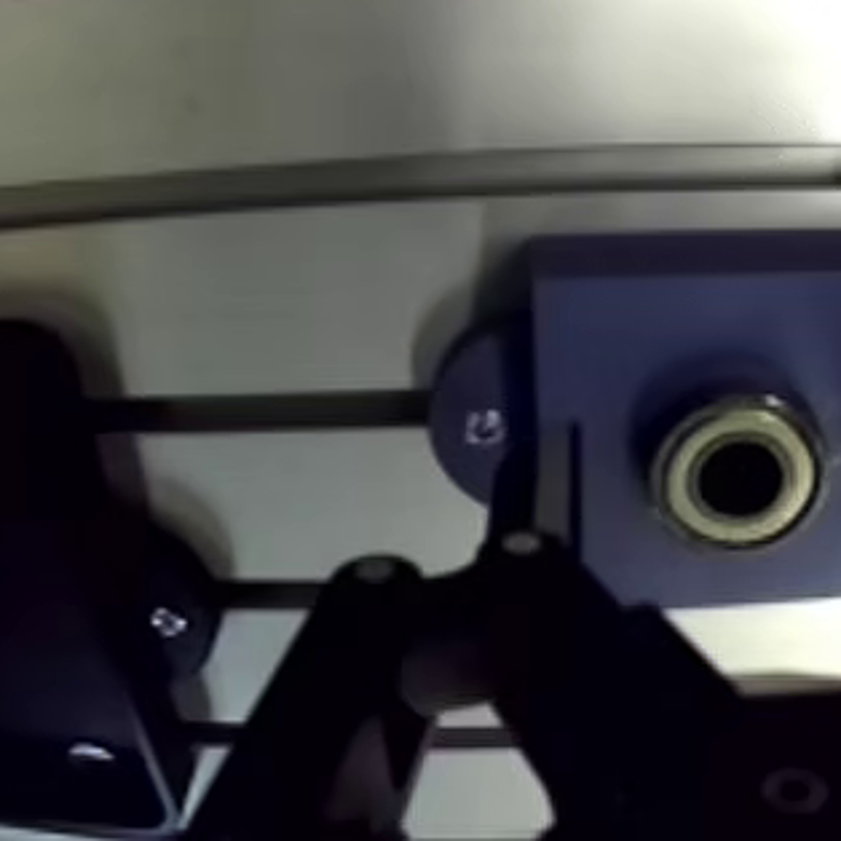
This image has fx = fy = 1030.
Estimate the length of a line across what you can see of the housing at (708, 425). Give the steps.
Real span: about 7.8 cm
Endpoints: (705, 231), (711, 605)
Span in pixels = sqrt((711 - 705)^2 + (605 - 231)^2) = 374 px
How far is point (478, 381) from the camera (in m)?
0.205
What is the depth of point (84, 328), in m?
0.207
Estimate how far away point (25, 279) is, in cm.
20.1
